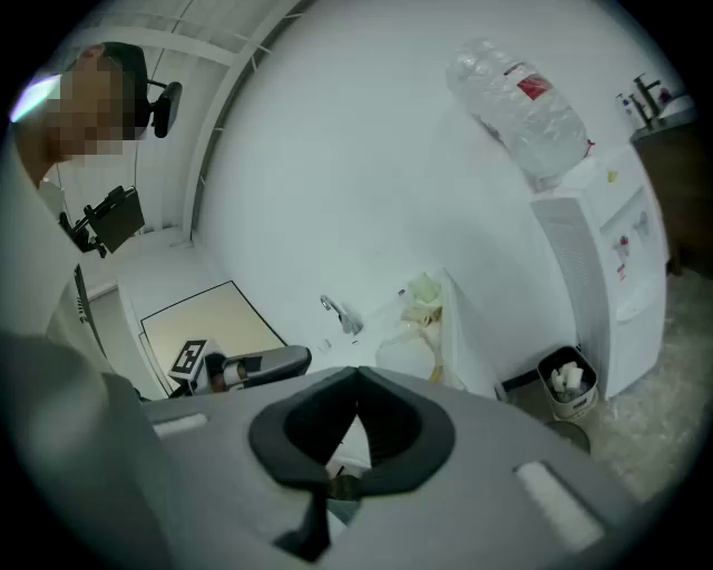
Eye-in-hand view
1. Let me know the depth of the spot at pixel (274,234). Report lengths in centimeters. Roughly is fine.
Its depth is about 95 centimeters.
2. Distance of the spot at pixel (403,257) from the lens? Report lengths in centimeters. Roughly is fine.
It's 66 centimeters away.
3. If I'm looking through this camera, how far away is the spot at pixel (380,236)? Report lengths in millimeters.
It's roughly 672 millimeters from the lens.
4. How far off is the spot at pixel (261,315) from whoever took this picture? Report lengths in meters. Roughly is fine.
It's about 1.37 meters away.
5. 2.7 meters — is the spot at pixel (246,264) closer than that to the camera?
Yes.
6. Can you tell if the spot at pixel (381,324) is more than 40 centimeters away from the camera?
Yes.
